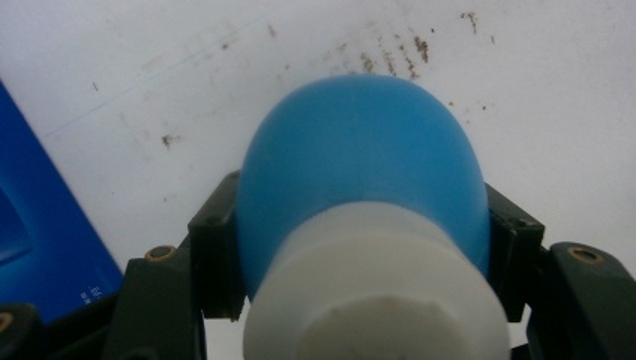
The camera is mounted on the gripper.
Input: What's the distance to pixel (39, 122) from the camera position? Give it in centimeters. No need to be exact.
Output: about 23 cm
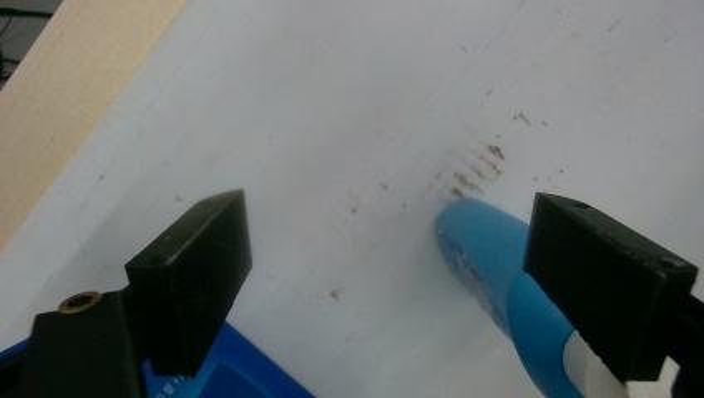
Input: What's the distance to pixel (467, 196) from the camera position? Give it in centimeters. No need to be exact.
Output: about 30 cm
